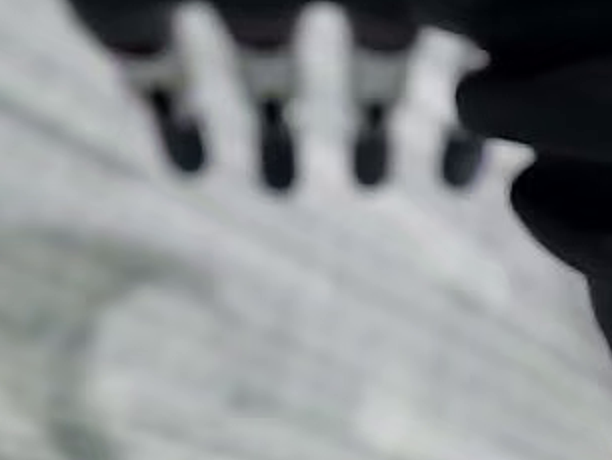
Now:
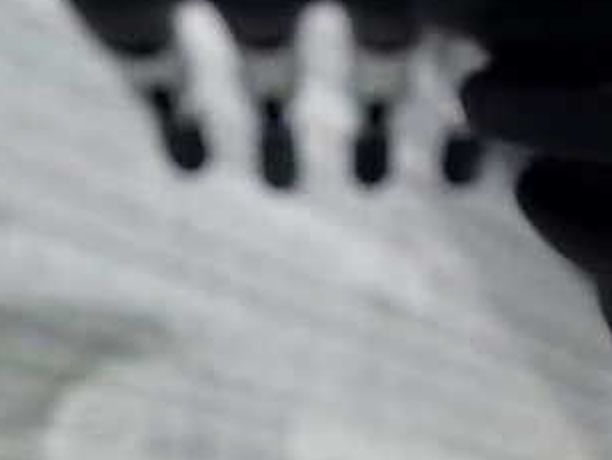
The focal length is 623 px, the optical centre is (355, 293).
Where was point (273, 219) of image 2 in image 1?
[369, 205]
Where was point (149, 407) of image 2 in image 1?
[237, 364]
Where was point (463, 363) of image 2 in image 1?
[530, 365]
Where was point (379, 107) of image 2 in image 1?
on the gripper
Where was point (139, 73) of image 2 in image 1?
on the gripper
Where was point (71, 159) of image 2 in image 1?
hidden
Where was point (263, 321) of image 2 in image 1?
[346, 299]
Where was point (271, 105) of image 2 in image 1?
on the gripper
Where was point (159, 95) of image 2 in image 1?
on the gripper
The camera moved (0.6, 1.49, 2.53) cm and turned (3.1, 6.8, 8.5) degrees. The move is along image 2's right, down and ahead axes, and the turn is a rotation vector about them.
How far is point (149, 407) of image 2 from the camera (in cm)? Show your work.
Same point in image 1: (237, 364)
Lens distortion: small
Corrected for the turn = (237, 364) rotated by (-3.1, -6.8, -8.5) degrees = (172, 424)
Disparity in x = 172 - 149 = 23 px
Pixels from centre = 172 - 355 = -183 px
Depth = (focal length * move right - pixels from centre * move ahead) / disparity = (623 * 0.6 - (-183) * 2.53) / 23 = (373.8 - (-462.99)) / 23 = 836.79 / 23 = 36.4 cm
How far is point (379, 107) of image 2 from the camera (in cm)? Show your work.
Same point in image 1: it moves with the camera, so can't triangulate
Depth ≈ 21.9 cm
